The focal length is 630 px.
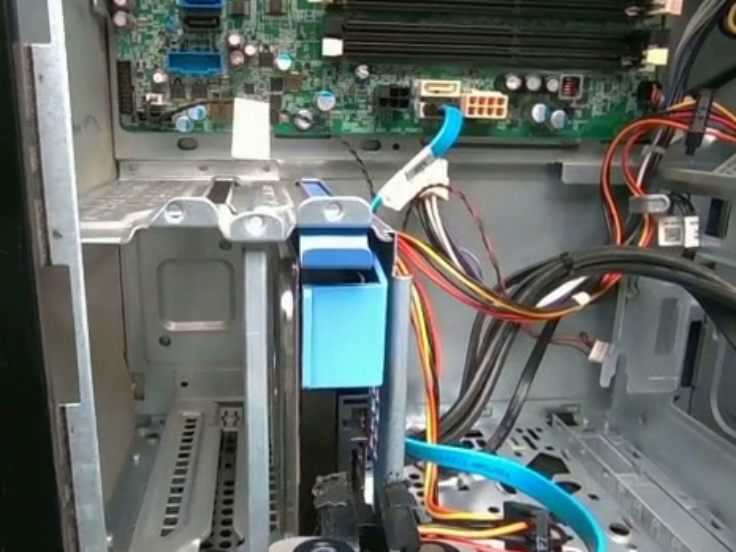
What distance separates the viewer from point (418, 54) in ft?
0.892

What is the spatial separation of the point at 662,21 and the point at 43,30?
260 mm

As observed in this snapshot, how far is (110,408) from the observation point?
0.248m

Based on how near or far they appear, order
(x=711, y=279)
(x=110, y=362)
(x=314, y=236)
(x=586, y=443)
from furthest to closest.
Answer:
(x=586, y=443) → (x=110, y=362) → (x=711, y=279) → (x=314, y=236)

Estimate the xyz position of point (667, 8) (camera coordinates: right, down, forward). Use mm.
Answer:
(127, -114, 276)

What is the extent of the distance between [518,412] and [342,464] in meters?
0.170

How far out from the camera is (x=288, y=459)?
167mm

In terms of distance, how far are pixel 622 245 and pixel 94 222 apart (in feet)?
0.666

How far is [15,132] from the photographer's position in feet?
0.377

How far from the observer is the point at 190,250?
0.298m

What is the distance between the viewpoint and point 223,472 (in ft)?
0.824

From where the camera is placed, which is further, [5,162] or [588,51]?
[588,51]

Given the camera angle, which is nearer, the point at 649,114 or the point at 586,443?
the point at 649,114

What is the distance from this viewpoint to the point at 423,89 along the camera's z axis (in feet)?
0.905

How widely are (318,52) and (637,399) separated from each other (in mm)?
228

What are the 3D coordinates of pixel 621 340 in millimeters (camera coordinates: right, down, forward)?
(110, 28, 282)

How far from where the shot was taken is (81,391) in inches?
5.38
